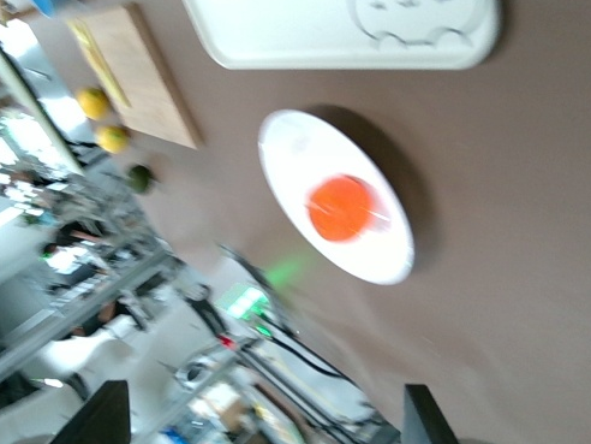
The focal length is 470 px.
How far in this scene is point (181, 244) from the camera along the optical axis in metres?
1.43

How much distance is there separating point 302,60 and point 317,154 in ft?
0.37

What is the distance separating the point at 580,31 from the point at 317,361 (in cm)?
91.9

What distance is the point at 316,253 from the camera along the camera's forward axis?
0.70 m

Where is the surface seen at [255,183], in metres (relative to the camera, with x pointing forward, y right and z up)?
(0.724, -0.062, 0.059)

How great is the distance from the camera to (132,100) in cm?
90.0

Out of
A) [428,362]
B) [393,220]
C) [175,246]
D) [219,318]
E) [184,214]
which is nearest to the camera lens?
[393,220]

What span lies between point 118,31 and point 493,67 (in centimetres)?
63.5

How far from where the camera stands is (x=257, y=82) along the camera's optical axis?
0.55 meters

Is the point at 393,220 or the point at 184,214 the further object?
the point at 184,214

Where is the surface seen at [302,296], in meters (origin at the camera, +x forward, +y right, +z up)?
(0.872, 0.013, -0.140)

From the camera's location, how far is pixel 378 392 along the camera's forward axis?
0.87 metres

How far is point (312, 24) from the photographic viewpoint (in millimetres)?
416

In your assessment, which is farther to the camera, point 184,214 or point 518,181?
point 184,214

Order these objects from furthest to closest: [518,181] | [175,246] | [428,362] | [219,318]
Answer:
[175,246] → [219,318] → [428,362] → [518,181]

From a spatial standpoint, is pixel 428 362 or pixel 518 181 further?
pixel 428 362

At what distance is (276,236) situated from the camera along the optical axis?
789 millimetres

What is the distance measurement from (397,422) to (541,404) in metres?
0.45

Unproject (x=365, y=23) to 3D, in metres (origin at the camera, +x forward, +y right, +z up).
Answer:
(0.369, 0.056, 0.158)

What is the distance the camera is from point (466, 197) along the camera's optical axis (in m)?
0.40

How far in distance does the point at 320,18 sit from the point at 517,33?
0.18 metres

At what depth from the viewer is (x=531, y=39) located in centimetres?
27.9

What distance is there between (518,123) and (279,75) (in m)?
0.27
